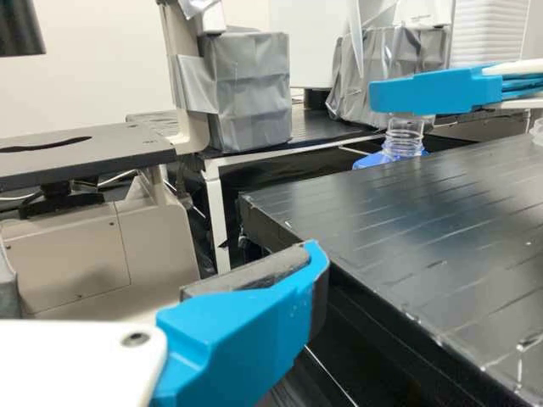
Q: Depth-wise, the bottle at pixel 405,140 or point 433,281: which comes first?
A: point 433,281
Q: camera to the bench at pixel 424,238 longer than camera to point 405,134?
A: nope
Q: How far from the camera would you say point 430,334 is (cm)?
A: 12.7
